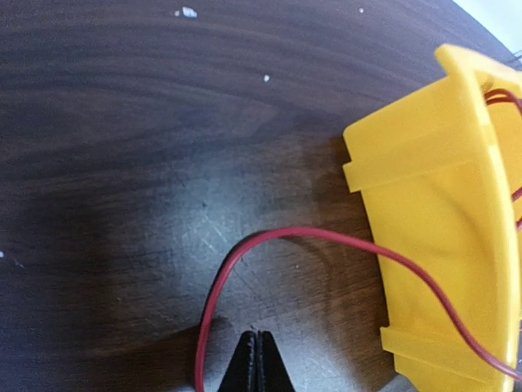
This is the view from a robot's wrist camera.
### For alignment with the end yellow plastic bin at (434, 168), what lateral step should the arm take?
Right by 6.5 centimeters.

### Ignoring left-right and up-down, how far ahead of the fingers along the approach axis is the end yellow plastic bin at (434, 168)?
2.6 centimeters.

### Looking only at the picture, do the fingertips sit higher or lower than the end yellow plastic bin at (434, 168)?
Lower.

